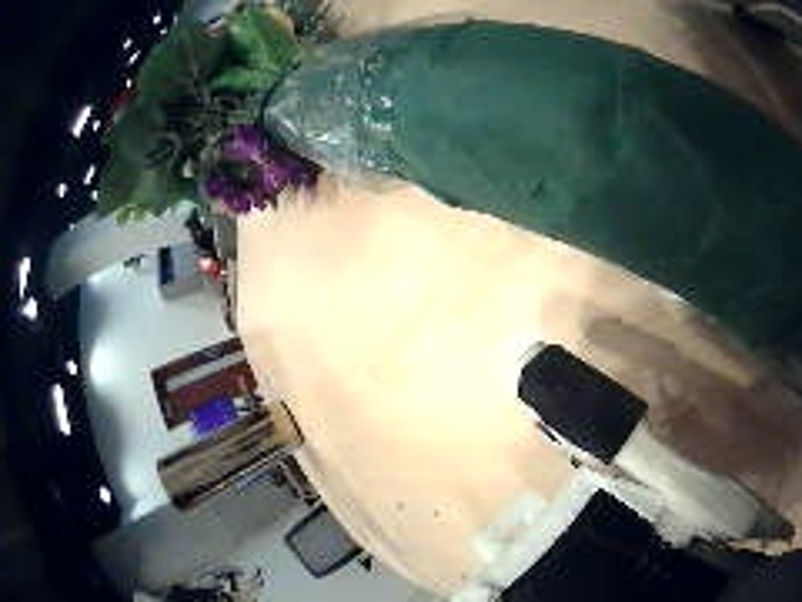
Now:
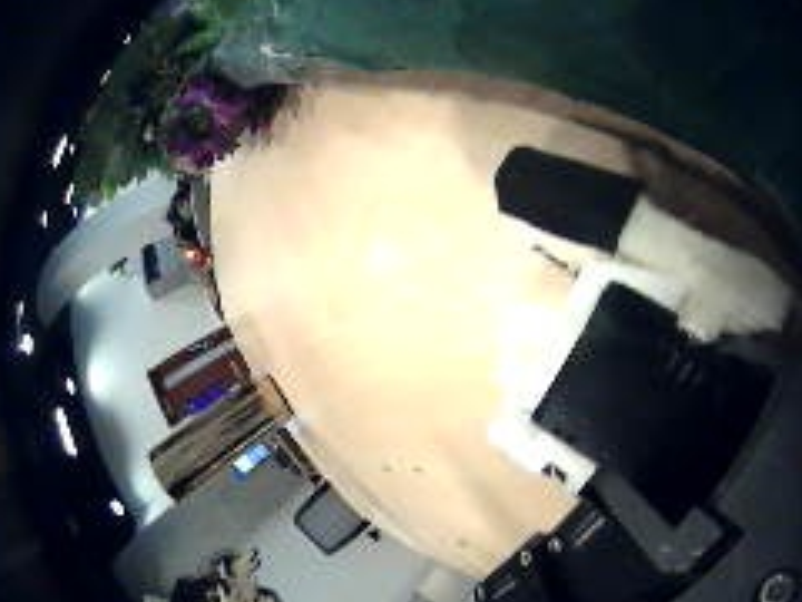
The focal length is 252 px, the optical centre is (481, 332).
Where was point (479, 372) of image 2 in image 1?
[506, 445]
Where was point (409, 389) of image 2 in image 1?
[437, 448]
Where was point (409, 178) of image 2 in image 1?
[457, 280]
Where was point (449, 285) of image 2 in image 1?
[487, 375]
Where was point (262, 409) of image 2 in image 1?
[272, 436]
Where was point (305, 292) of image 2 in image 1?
[338, 345]
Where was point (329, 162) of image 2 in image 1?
[375, 239]
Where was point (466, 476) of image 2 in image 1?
[481, 524]
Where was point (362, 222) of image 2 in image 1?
[407, 304]
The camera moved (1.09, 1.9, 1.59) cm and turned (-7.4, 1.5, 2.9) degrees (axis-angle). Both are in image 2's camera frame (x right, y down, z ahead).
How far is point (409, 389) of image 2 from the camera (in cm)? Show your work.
In image 1: (437, 448)
Lens distortion: small
With the camera's turn undone = (437, 448) rotated by (7.4, -1.5, -2.9) degrees = (437, 413)
Parallax in x = 437 - 409 = 28 px
Pixels from centre = 437 - 481 = -44 px
Depth = (focal length * move right - pixels from centre * move ahead) / parallax = (252 * 1.09 - (-44) * 1.59) / 28 = (274.68 - (-69.96)) / 28 = 344.64 / 28 = 12.3 cm
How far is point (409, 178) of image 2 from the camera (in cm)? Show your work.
In image 1: (457, 280)
Lens distortion: too large to triangulate
Depth: about 7.2 cm
